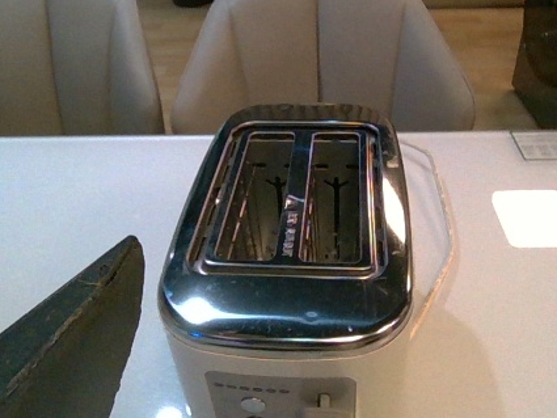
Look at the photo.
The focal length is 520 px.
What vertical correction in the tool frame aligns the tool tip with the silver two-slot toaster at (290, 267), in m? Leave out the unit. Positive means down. 0.149
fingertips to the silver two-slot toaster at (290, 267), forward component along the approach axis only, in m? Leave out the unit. 0.153
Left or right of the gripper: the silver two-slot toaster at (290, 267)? left
